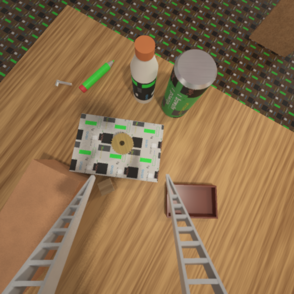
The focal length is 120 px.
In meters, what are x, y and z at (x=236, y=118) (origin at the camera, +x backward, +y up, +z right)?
(-0.296, 0.072, 0.226)

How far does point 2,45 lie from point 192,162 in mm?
2319

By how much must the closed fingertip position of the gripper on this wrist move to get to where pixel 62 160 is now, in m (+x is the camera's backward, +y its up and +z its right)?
(-0.142, 0.000, -0.174)

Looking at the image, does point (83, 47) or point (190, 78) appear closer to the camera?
point (190, 78)

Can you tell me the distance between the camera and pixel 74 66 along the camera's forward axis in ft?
0.968

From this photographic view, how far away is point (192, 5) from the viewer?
1484mm

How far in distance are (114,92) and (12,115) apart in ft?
0.791

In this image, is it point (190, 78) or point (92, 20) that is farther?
point (92, 20)

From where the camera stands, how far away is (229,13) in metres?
1.493

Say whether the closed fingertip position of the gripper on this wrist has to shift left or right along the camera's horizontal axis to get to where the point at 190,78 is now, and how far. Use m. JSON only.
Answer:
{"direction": "right", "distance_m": 0.080}

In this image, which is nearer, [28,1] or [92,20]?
[92,20]

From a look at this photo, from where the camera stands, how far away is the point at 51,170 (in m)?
0.209

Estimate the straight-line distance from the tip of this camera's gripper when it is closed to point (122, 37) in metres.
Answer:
0.374

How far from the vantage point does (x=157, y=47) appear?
138.5 cm

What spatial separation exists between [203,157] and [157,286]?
289 millimetres

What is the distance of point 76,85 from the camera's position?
11.38 inches

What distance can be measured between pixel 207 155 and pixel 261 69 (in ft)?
6.334

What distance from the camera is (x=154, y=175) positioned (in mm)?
240

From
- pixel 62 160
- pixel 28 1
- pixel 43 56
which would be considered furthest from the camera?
pixel 28 1

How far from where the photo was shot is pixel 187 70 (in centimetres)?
17.1

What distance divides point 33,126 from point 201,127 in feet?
1.310

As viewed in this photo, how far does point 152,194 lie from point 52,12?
7.623 ft

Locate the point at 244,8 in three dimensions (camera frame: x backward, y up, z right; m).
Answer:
(-1.514, 1.788, 1.266)

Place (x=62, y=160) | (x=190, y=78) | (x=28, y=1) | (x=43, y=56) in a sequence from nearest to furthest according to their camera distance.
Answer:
(x=190, y=78) < (x=62, y=160) < (x=43, y=56) < (x=28, y=1)

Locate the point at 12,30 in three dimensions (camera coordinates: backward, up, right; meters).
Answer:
(-1.333, 1.323, -1.526)

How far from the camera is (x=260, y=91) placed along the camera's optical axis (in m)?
1.371
